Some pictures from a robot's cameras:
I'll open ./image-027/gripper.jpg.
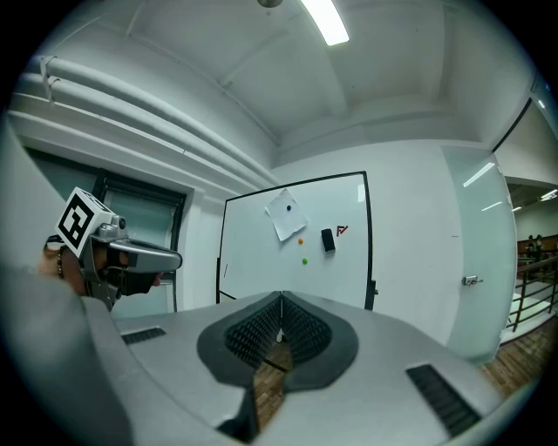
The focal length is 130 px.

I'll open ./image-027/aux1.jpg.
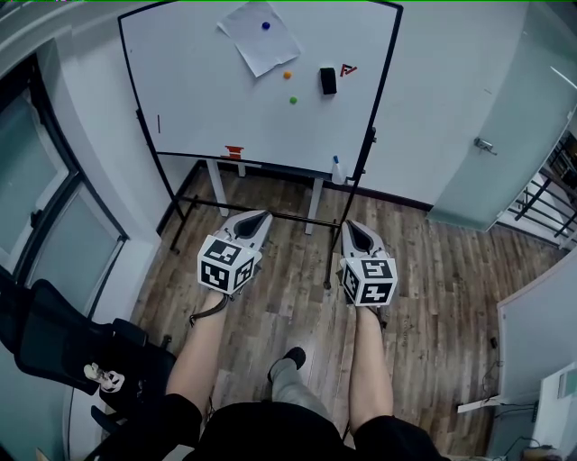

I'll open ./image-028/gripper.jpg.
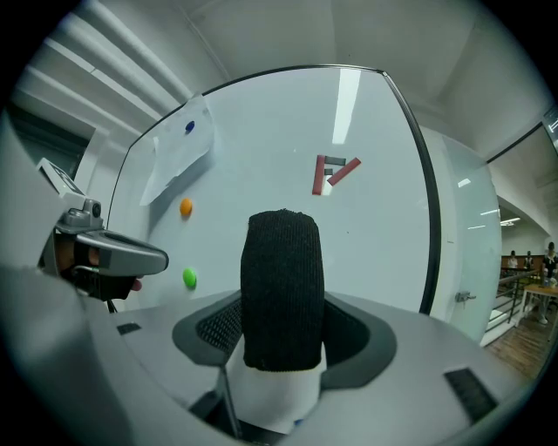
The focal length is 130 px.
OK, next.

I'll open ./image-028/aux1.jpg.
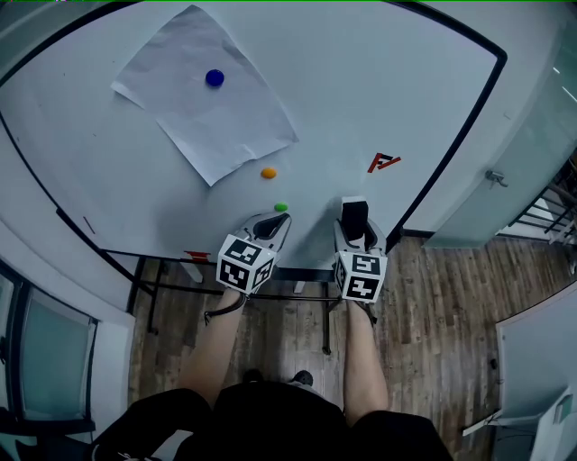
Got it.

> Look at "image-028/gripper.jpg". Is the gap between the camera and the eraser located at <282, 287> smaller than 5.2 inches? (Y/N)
Y
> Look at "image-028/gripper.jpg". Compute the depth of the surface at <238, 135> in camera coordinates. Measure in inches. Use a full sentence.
Judging by eye, the surface at <238, 135> is 7.8 inches from the camera.
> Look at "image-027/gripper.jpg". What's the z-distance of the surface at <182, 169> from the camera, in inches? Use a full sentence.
The picture puts the surface at <182, 169> at a depth of 42.0 inches.
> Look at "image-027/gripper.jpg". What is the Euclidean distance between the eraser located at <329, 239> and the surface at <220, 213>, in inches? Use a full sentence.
The surface at <220, 213> lies at a distance from the eraser located at <329, 239> of about 48.0 inches.
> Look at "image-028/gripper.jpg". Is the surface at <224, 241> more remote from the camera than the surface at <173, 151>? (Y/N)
N
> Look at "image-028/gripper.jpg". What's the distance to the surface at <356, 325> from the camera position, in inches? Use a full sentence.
Measured from the camera, the surface at <356, 325> is 1.9 inches away.
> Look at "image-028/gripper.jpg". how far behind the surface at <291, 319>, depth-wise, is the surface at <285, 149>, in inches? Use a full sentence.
Behind the surface at <291, 319>, at a greater camera distance, sits the surface at <285, 149>, by 4.1 inches.
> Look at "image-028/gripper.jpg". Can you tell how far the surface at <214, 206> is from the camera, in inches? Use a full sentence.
Along the camera's viewing axis, the surface at <214, 206> is 7.3 inches out.
